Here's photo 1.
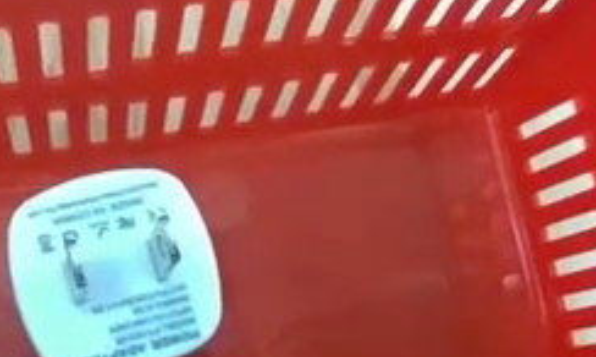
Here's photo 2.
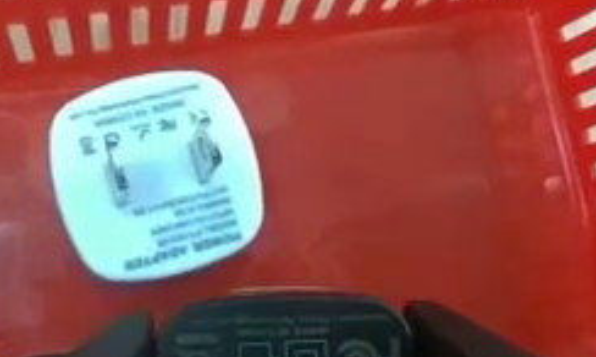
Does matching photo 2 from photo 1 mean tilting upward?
no
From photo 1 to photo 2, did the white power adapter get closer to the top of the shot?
yes
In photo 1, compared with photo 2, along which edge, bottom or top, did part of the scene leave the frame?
bottom
